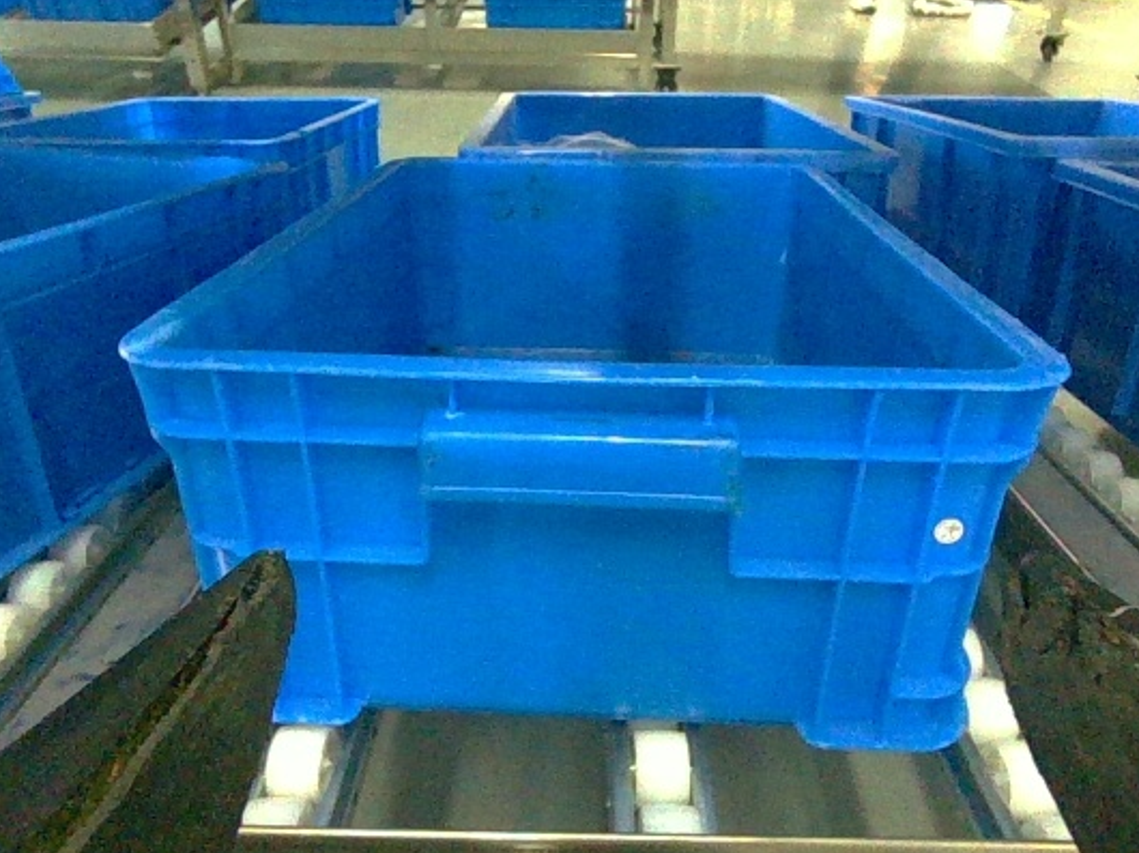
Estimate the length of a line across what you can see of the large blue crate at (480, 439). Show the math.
Actual size ~ 29.2 cm
Opposite edges: (154, 424), (1021, 464)
Size in the image = sqrt((1021 - 154)**2 + (464 - 424)**2) = 868 px
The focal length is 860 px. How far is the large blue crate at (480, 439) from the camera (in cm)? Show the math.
Depth = focal length * actual size / size in the image = 860 * 29.2 / 868 = 28.9 cm
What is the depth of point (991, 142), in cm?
73.6
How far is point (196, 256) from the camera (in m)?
0.54
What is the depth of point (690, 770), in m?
0.33
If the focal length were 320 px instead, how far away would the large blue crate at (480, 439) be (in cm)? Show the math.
Depth = focal length * actual size / size in the image = 320 * 29.2 / 868 = 10.8 cm
